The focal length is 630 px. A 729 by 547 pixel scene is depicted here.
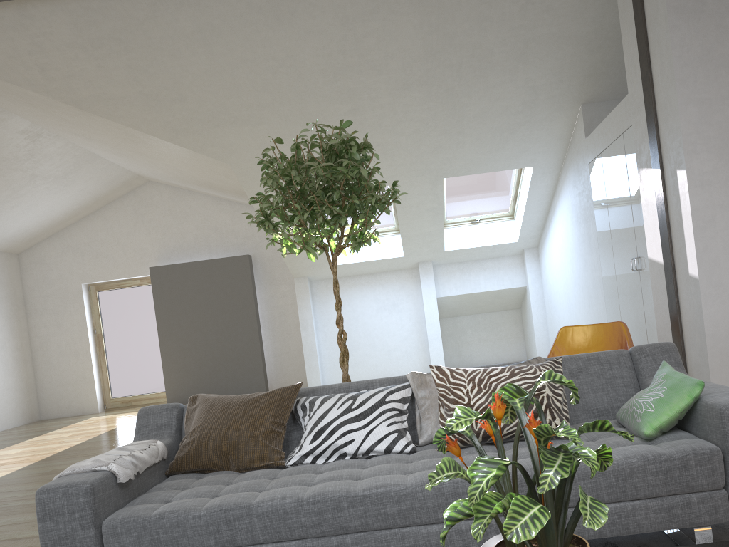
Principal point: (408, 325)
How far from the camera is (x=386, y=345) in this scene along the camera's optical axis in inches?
374

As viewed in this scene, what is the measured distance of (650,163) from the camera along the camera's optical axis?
438cm

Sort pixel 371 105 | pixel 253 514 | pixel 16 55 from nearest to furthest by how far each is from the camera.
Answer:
pixel 253 514 → pixel 16 55 → pixel 371 105

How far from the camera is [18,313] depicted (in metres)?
10.3

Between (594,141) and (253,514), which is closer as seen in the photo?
(253,514)

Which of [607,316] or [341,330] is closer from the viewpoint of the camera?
[341,330]

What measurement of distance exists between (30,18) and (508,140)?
4.42m

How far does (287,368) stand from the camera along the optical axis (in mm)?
10384

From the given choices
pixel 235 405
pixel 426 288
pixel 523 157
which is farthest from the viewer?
pixel 426 288

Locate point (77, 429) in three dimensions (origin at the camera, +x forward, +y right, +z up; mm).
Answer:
(8514, -4460, -1390)

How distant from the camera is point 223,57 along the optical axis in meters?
5.29

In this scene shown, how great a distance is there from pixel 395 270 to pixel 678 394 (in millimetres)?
7353

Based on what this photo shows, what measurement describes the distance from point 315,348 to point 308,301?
27.7 inches

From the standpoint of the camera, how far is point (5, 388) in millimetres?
9715

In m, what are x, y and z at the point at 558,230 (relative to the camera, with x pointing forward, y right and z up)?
(7.92, 1.88, 1.20)

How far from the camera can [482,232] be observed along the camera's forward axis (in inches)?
356

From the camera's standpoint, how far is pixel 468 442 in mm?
2474

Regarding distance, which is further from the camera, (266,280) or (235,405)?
(266,280)

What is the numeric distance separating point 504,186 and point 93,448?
228 inches

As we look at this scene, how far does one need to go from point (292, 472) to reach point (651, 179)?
10.8ft

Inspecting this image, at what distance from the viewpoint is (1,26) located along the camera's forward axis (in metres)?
4.77

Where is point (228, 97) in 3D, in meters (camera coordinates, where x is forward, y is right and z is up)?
(5.73, -1.63, 2.07)

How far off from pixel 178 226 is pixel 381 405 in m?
8.75
